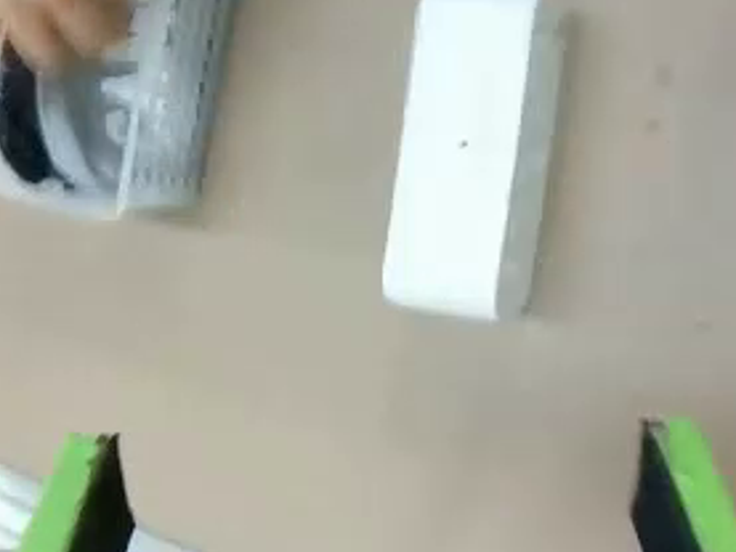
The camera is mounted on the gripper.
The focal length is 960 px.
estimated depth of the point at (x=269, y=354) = 48.3 centimeters
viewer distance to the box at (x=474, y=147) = 36.3 centimeters
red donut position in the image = red donut not found
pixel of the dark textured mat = no dark textured mat in this image
